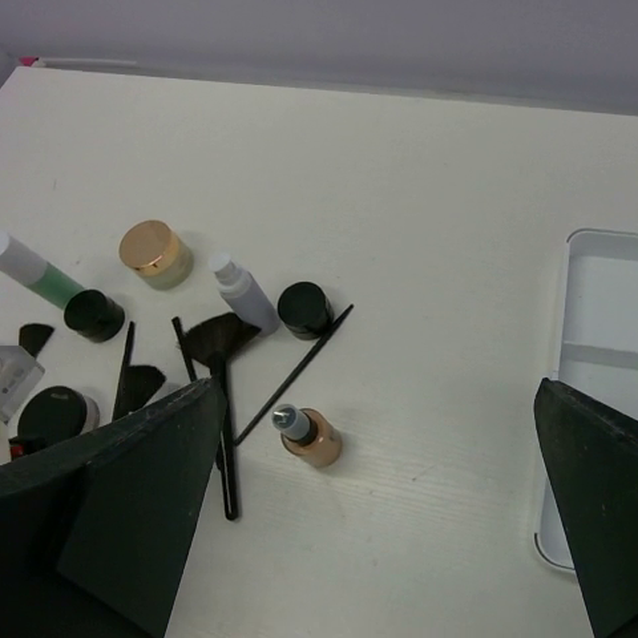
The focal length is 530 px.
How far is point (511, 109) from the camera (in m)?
0.560
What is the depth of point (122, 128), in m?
0.655
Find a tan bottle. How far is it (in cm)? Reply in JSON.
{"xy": [311, 439], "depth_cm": 37.9}
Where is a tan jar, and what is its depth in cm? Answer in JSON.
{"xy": [154, 253], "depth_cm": 49.8}
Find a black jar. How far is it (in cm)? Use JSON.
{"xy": [305, 309], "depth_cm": 46.1}
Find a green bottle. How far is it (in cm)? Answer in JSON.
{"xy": [28, 270], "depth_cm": 46.3}
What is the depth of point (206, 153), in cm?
60.9
